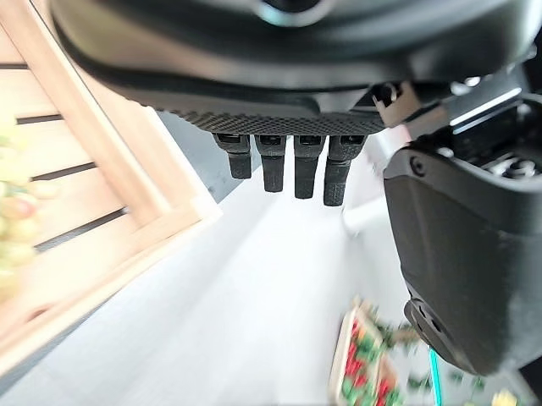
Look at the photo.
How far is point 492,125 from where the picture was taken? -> Maybe 5.2 cm.
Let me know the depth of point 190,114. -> Close to 7.2 cm.
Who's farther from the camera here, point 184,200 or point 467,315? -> Point 184,200 is farther.
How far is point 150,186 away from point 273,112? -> About 27.0 cm, straight-line.
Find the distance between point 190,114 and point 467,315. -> Straight line: 9.1 cm.
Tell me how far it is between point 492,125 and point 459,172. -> 1.2 cm or so.
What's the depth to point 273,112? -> About 6.2 cm from the camera.
